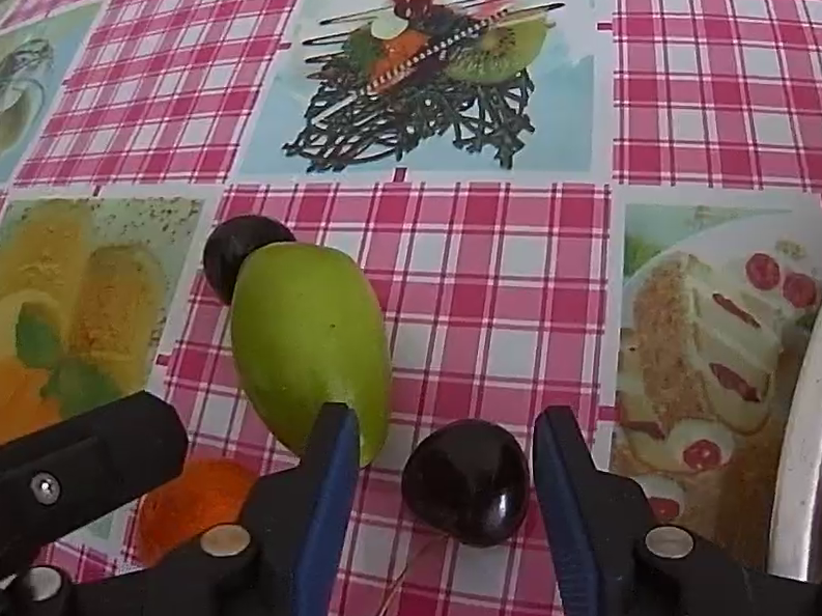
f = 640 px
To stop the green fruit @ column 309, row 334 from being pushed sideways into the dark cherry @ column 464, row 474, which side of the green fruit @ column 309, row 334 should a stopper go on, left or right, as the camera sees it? Right.
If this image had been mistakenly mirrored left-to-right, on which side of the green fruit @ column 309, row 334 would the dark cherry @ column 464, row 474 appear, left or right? Left.
